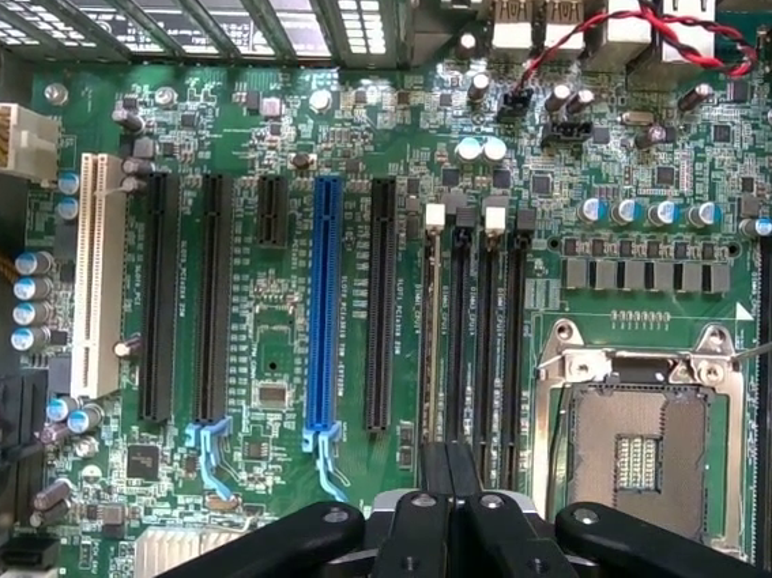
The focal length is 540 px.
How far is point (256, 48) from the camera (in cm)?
19.9
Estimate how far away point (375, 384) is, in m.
0.197
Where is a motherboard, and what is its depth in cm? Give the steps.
Pixel: (308, 275)
Edge pixels: (23, 322), (761, 312)
Apparent size = √((761 - 23)² + (322 - 312)²) = 738 px
Real size ≈ 27.2 cm
Depth = focal length × real size / apparent size = 540 × 27.2 / 738 = 19.9 cm
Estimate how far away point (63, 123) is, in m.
0.202
